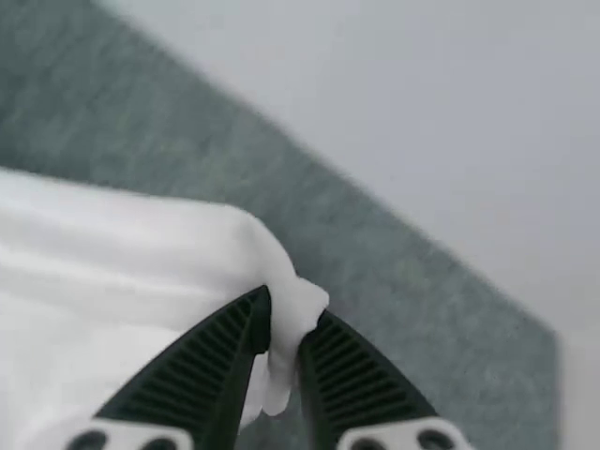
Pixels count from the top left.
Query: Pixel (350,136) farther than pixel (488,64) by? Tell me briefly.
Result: Estimated 6.9 cm.
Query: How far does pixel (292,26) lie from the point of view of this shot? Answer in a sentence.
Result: It's about 24.9 cm away.
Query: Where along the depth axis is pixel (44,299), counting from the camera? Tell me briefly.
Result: Maybe 19.1 cm.
